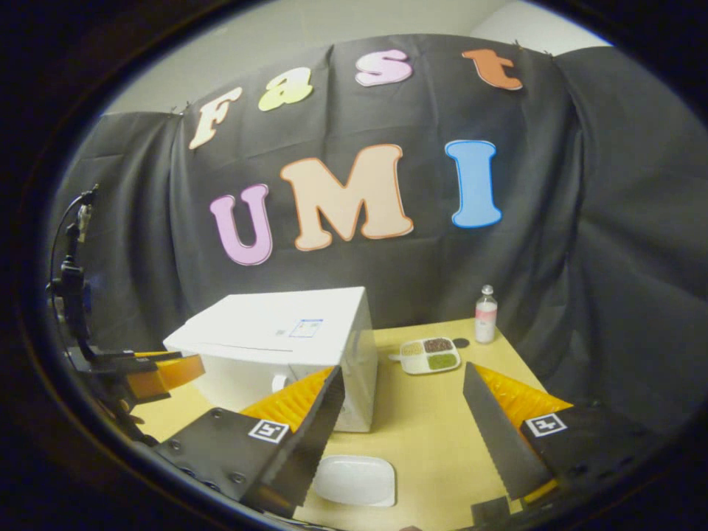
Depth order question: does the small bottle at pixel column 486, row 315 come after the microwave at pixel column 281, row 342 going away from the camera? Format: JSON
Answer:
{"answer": true}
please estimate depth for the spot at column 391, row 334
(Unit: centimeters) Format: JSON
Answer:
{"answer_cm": 73.8}
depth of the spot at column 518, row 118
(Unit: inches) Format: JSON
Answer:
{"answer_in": 19.2}
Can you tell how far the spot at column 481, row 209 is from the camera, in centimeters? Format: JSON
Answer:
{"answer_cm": 60.8}
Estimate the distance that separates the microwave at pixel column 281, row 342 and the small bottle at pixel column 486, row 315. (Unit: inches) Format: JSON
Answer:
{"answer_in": 19.5}
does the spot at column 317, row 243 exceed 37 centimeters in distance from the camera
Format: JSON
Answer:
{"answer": true}
